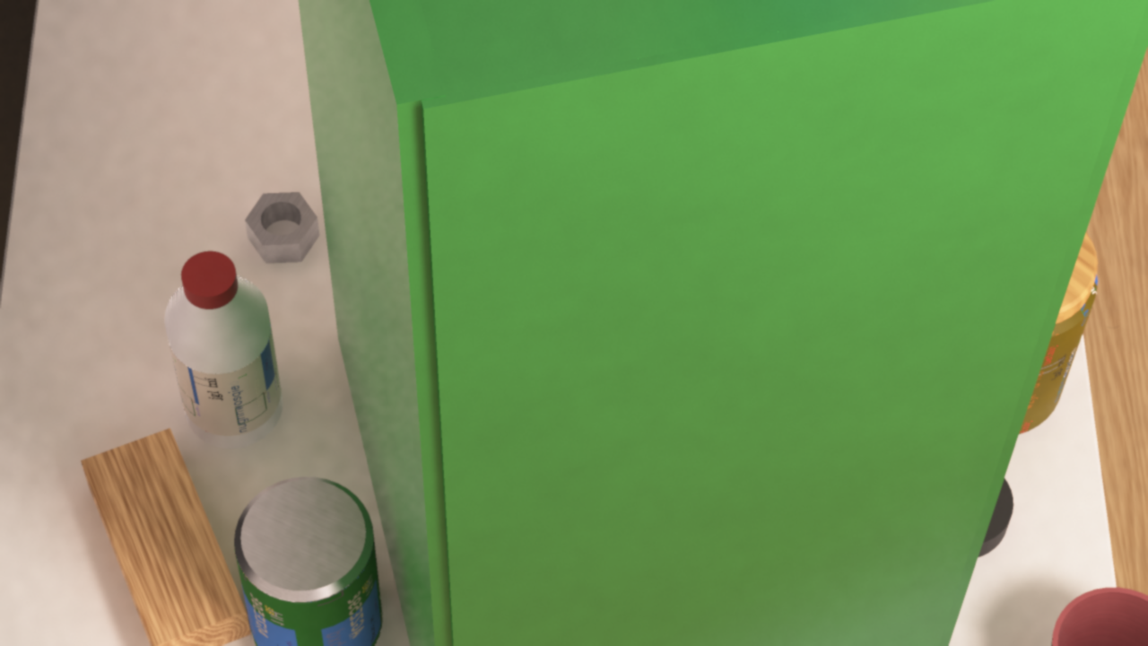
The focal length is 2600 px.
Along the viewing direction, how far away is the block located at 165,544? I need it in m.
The block located at 165,544 sits about 1.46m away.
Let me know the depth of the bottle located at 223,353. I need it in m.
Around 1.44m.
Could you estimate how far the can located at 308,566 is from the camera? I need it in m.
1.36m or so.
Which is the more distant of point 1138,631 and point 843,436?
It would be point 1138,631.
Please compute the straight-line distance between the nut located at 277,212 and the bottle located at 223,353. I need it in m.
They're about 0.18m apart.
